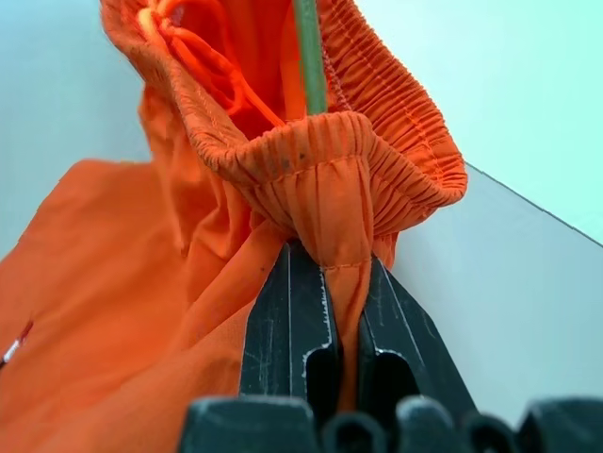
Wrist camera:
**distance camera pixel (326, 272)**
2.7 in.

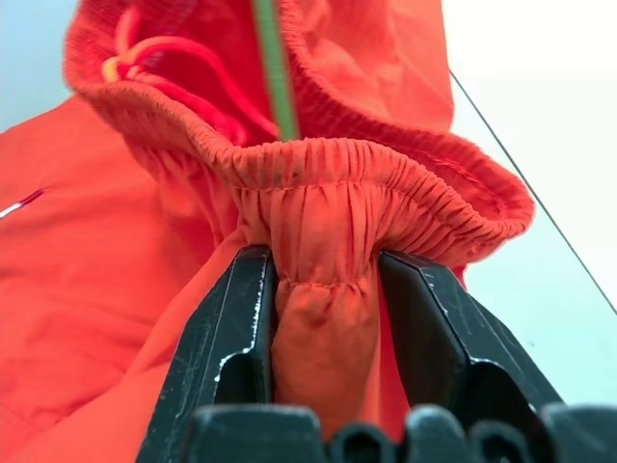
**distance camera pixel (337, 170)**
2.8 in.

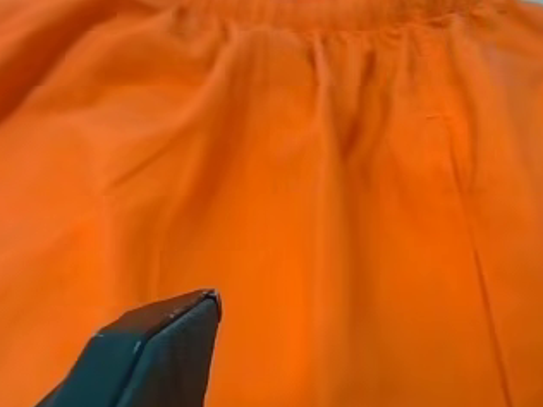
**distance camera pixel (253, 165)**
8.1 in.

